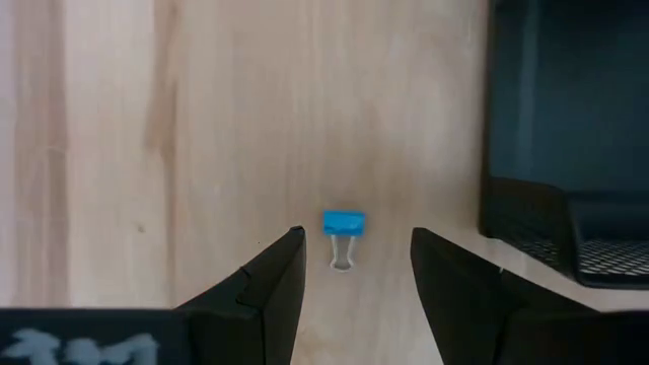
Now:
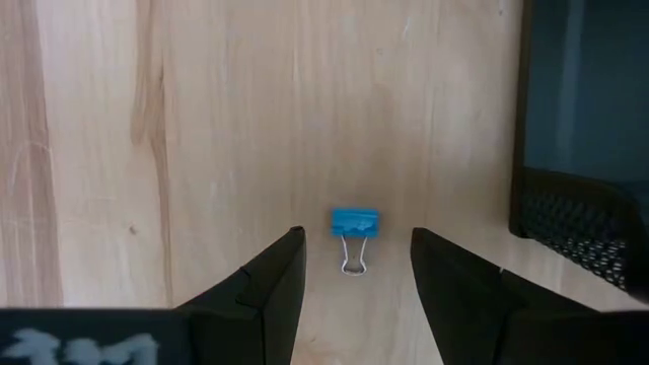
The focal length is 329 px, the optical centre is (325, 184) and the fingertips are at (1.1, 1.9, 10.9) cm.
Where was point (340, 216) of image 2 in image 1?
[331, 218]
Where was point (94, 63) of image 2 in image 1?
[114, 75]
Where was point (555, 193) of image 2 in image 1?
[517, 198]
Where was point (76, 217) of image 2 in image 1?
[88, 216]
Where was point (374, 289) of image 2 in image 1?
[360, 285]
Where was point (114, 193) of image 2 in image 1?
[124, 194]
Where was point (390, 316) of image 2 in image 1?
[374, 310]
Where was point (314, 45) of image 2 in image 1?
[311, 66]
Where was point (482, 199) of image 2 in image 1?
[454, 203]
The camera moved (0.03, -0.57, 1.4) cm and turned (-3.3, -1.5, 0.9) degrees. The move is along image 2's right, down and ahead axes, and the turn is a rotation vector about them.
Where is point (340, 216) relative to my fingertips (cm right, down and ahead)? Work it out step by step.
Same point in image 1: (331, 218)
Lens distortion: small, but there's too little parallax to triangulate reliably
Depth ≈ 11.4 cm
Right of the camera = (x - centre x) * depth / focal length = (340 - 325) * 11.4 / 329 = 0.5 cm
Down from the camera = (y - centre y) * depth / focal length = (216 - 184) * 11.4 / 329 = 1.1 cm
Offset = (right, down, depth) - fingertips = (0.5, 1.1, 11.4) - (1.1, 1.9, 10.9) = (-0.6, -0.8, 0.5) cm
If I closed now, would that point be between the fingertips? maybe
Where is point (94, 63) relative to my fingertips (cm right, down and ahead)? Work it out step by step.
Same point in image 1: (114, 75)
Lens distortion: small
With the camera's turn undone = (114, 75) rotated by (3.3, 1.5, -0.9) degrees = (120, 59)
Parallax in x = 120 - 94 = 26 px
Pixels from centre = 120 - 325 = -205 px
Depth = (focal length * move right - pixels from centre * move ahead) / parallax = (329 * 0.03 - (-205) * 1.4) / 26 = (9.87 - (-287)) / 26 = 296.87 / 26 = 11.4 cm
Right of the camera = (x - centre x) * depth / focal length = (94 - 325) * 11.4 / 329 = -8.0 cm
Down from the camera = (y - centre y) * depth / focal length = (63 - 184) * 11.4 / 329 = -4.2 cm
Offset = (right, down, depth) - fingertips = (-8.0, -4.2, 11.4) - (1.1, 1.9, 10.9) = (-9.1, -6.1, 0.5) cm
If I closed now, would that point be between the fingertips? no
